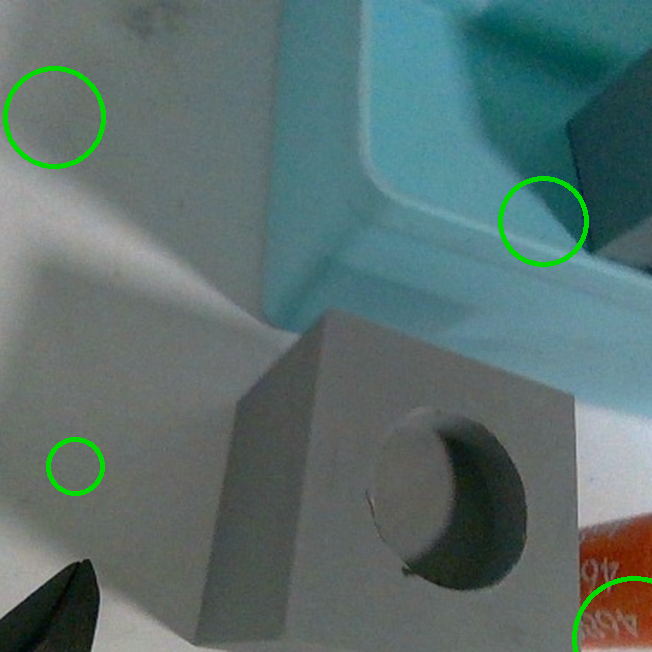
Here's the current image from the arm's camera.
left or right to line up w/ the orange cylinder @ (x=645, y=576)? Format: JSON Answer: {"estimate": "right"}
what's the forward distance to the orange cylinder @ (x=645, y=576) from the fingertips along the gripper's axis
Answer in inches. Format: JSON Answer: {"estimate_in": 3.5}
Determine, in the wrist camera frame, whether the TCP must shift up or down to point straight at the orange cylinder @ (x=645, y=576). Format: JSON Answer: {"estimate": "down"}
